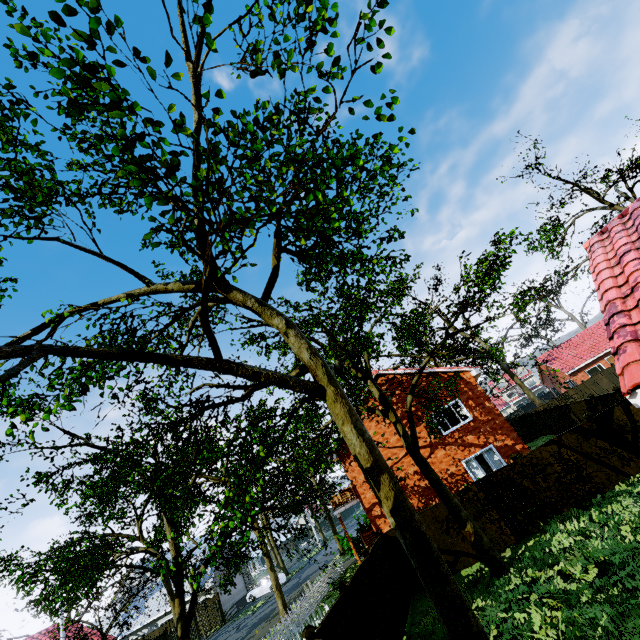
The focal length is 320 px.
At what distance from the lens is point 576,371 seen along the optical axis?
3856 centimetres

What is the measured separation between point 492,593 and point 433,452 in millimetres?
9816

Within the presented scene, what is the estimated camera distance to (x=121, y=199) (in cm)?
829

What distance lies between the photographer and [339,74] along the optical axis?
4223 mm

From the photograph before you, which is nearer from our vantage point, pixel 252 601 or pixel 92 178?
pixel 92 178

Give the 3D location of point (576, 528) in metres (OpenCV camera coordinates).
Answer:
(8.62, 7.00, 10.75)

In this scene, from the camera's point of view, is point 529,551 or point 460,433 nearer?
point 529,551

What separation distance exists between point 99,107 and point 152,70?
4.15 metres

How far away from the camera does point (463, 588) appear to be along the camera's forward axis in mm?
11258

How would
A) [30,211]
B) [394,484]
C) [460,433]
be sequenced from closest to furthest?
1. [394,484]
2. [30,211]
3. [460,433]

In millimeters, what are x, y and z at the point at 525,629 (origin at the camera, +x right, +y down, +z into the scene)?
(5258, 7919, 8188)

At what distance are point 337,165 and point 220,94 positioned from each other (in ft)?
5.34

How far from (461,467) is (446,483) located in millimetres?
1269

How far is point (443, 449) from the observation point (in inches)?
752

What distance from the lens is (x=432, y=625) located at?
10.2 m

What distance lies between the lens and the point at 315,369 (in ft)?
21.7

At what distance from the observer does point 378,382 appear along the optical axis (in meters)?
21.7

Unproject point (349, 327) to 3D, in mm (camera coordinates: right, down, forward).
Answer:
(1309, 333, 14203)

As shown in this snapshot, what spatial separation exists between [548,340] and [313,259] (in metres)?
78.4

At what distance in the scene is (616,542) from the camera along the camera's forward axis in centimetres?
857

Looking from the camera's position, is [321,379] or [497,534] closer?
[321,379]

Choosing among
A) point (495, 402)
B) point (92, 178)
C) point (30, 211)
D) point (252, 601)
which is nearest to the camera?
point (30, 211)

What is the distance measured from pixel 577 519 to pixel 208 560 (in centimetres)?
1456
